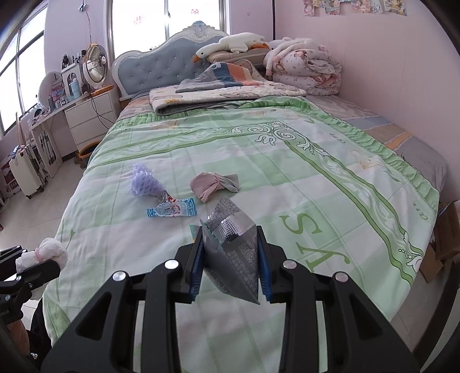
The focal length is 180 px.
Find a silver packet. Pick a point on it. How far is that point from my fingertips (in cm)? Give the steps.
Where the fingertips would meet: at (232, 235), depth ≈ 12.9 cm
Silver packet: at (229, 231), depth ≈ 9.5 cm
Ahead = object depth - fingertip depth = 9.5 - 12.9 = -3.4 cm
Right of the fingertips ≈ -0.2 cm
Down from the fingertips ≈ -1.2 cm
Straight-line distance = sqrt(ahead^2 + right^2 + down^2) = sqrt((-3.4)^2 + (-0.2)^2 + (-1.2)^2) = 3.6 cm
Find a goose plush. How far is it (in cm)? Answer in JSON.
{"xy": [237, 43], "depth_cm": 131.2}
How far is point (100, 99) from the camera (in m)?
1.22
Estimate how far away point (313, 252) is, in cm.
21.2
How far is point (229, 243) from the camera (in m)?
0.09
